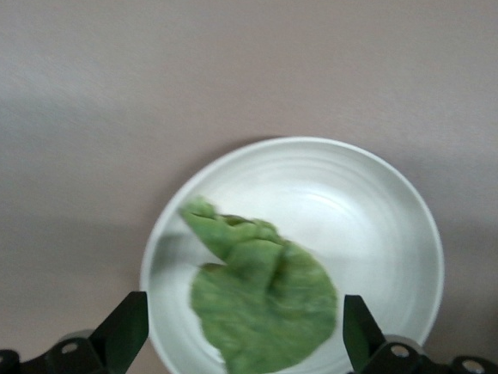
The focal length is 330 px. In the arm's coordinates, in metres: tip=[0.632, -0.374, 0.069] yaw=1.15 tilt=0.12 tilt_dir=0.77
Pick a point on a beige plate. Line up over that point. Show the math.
Beige plate: pixel (367, 215)
Spot straight below the gripper: (242, 268)
Gap right in the image: about 0.088 m
Gap up in the image: about 0.031 m
Image right, in the arm's axes = (cos(yaw), sin(yaw)) = (cos(1.15), sin(1.15)) = (0.408, 0.913)
Image up, in the arm's axes = (-sin(yaw), cos(yaw)) = (-0.913, 0.408)
Move = gap right * image right + gap up * image up = 0.088 * (0.408, 0.913) + 0.031 * (-0.913, 0.408) = (0.008, 0.093) m
New position = tip + move = (0.632, -0.374) + (0.008, 0.093) = (0.640, -0.281) m
Distance to move = sqrt(0.008^2 + 0.093^2) = 0.093 m
Lined up before the move (within 0.02 m)? 0.093 >= 0.02, so no
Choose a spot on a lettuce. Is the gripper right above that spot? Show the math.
Lettuce: pixel (264, 300)
Spot straight below the gripper: (242, 268)
Gap right in the image: about 0.015 m
Gap up in the image: about -0.024 m
Image right, in the arm's axes = (cos(yaw), sin(yaw)) = (cos(1.15), sin(1.15)) = (0.408, 0.913)
Image up, in the arm's axes = (-sin(yaw), cos(yaw)) = (-0.913, 0.408)
Move = gap right * image right + gap up * image up = 0.015 * (0.408, 0.913) + (-0.024) * (-0.913, 0.408) = (0.028, 0.004) m
New position = tip + move = (0.632, -0.374) + (0.028, 0.004) = (0.660, -0.370) m
Distance to move = sqrt(0.028^2 + 0.004^2) = 0.028 m
Lined up (within 0.02 m)? 0.028 >= 0.02, so no
